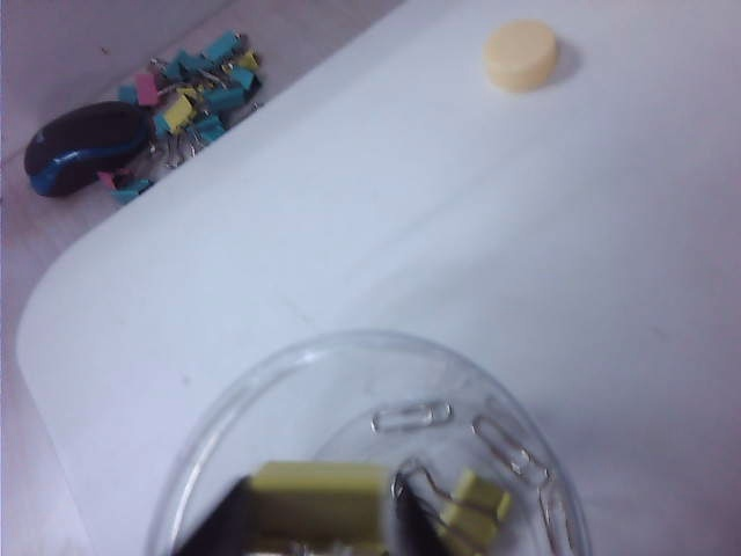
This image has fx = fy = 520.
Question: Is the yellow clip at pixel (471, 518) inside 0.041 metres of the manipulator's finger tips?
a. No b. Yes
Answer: a

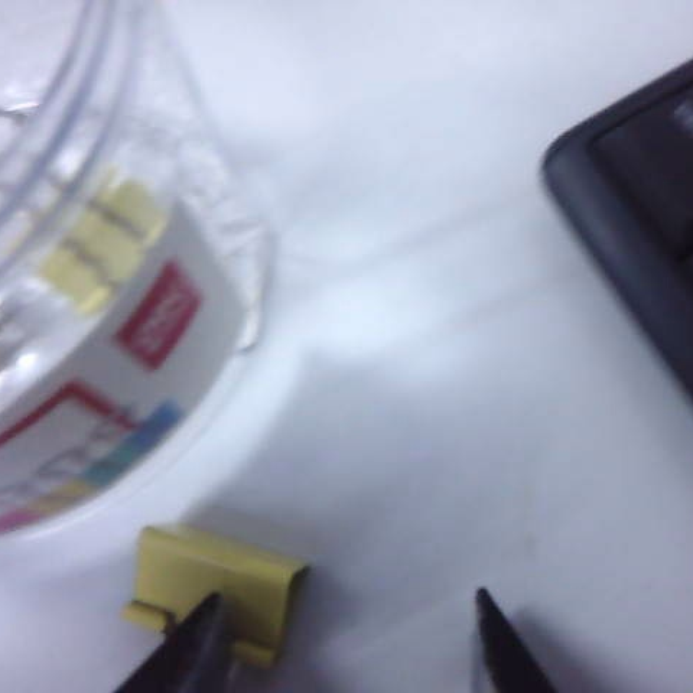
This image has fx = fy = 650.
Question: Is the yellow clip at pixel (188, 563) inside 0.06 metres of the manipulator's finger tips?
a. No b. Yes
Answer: b

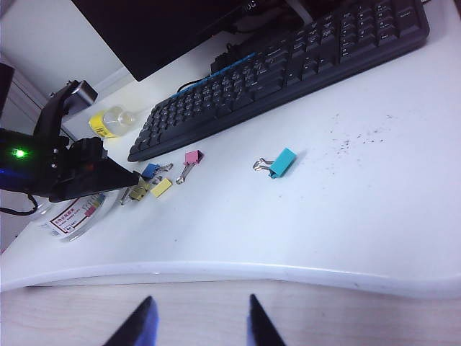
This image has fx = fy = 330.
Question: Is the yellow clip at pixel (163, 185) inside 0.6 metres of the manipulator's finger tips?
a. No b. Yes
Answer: b

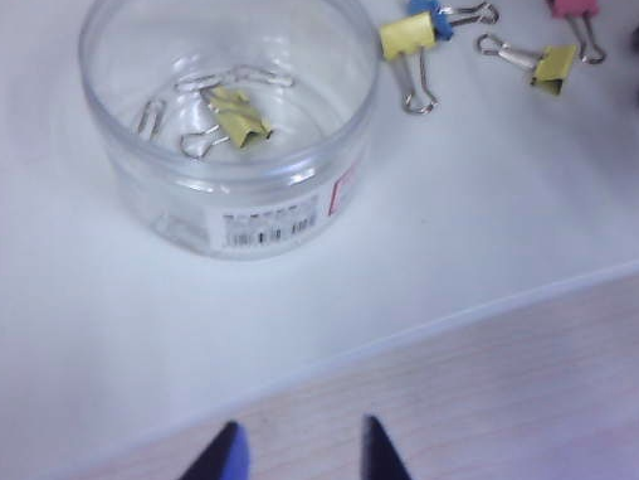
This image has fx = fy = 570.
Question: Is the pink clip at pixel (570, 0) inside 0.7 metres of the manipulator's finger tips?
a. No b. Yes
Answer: b

